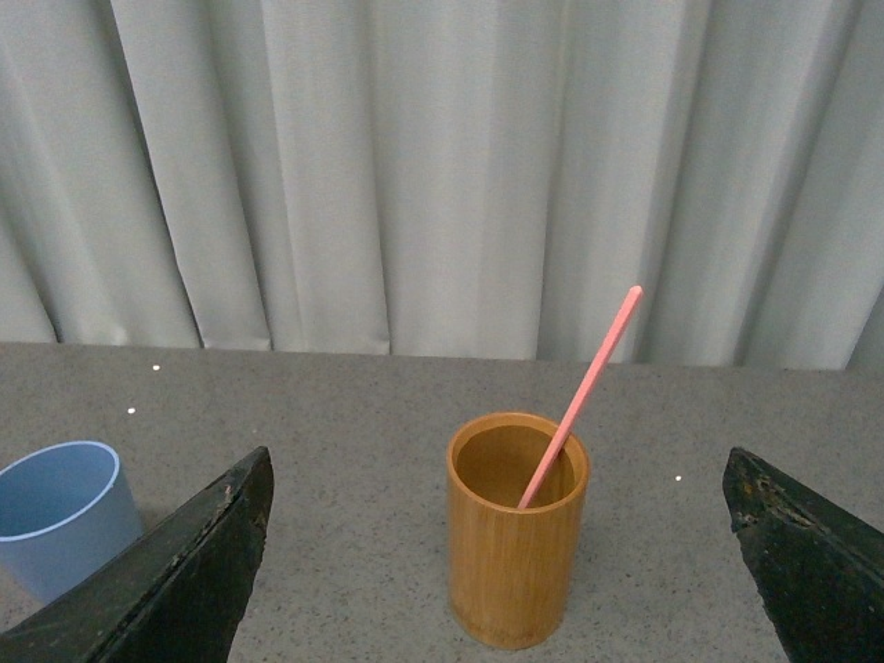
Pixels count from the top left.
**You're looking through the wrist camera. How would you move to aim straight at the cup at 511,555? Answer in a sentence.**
That's 2.9 centimeters to the right and 18.3 centimeters down.

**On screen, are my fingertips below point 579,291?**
Yes.

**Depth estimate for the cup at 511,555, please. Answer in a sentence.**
The cup at 511,555 sits about 30.0 centimeters away.

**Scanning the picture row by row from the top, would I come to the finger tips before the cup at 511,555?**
Yes.

